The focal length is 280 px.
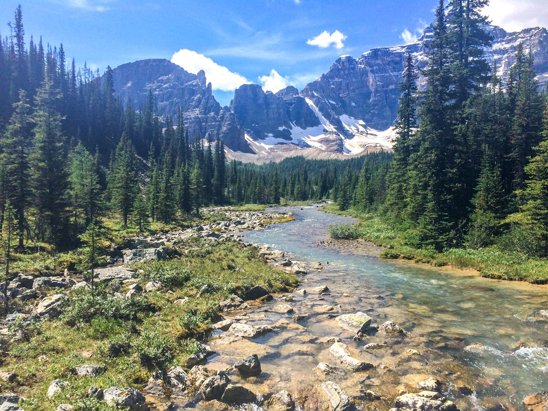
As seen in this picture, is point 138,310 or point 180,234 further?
point 180,234

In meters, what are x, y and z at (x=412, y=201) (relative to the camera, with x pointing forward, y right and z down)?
(30.48, 15.03, -0.42)

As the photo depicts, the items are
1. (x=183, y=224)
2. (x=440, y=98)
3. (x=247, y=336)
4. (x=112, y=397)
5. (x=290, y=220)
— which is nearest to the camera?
(x=112, y=397)

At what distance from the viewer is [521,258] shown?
20172mm

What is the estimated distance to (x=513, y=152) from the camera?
100 ft

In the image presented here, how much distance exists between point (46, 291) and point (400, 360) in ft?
51.0

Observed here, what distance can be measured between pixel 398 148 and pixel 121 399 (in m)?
40.5

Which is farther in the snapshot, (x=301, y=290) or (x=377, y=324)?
(x=301, y=290)

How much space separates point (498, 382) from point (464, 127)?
28.1 metres

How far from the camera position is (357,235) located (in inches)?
1416

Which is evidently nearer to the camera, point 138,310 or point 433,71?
point 138,310

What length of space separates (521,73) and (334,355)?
48315 millimetres

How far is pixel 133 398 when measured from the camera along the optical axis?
6508 millimetres

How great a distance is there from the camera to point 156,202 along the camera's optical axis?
46250mm

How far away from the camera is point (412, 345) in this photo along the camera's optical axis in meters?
10.4

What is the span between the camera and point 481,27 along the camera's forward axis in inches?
1443

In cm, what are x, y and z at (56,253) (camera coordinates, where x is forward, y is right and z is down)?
(2286, -1766, 388)

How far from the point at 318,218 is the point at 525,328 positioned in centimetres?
5065

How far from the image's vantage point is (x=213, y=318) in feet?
40.5

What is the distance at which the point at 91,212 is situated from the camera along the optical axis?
30.3 meters

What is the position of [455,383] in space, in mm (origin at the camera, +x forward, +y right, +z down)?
(8141, 5245, 5152)

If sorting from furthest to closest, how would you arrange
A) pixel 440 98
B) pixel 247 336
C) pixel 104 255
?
pixel 440 98 → pixel 104 255 → pixel 247 336

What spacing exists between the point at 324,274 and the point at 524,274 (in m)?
12.7
